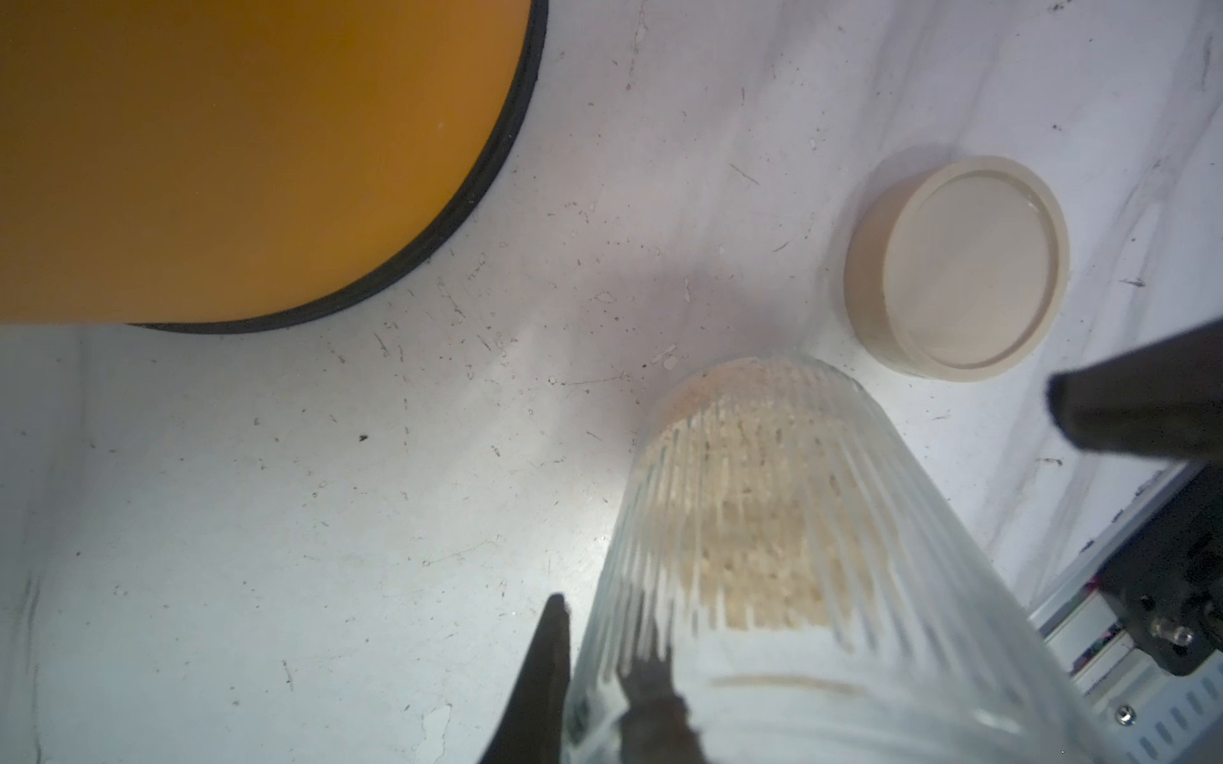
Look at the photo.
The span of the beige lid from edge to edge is 8.4 centimeters.
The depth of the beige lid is 16.6 centimeters.
